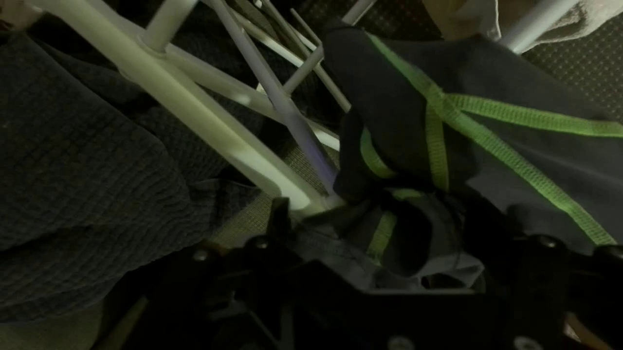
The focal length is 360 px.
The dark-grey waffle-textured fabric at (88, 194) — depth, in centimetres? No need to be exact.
42 cm.
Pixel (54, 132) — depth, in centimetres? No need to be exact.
41 cm.
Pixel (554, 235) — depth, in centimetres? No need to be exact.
16 cm.
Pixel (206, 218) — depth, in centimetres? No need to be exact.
54 cm.
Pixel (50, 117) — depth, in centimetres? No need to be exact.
41 cm.
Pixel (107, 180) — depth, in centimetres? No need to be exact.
42 cm.
